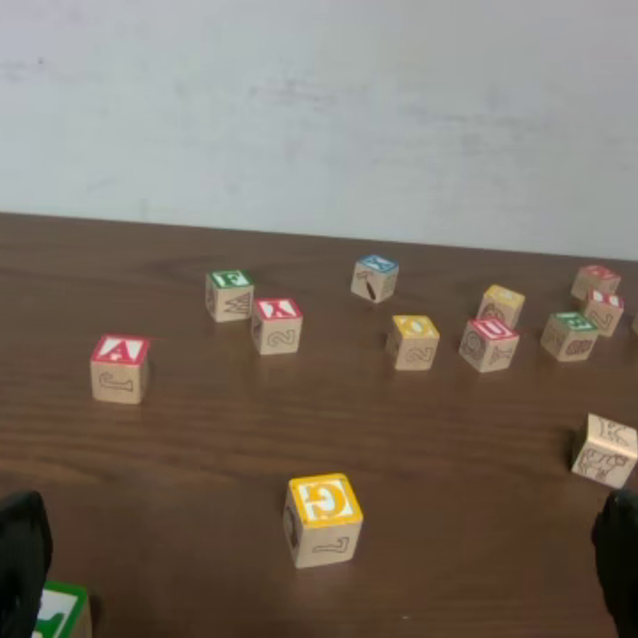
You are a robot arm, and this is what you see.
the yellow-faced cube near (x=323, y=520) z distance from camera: 26.8 cm.
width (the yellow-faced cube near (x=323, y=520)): 3.8 cm.
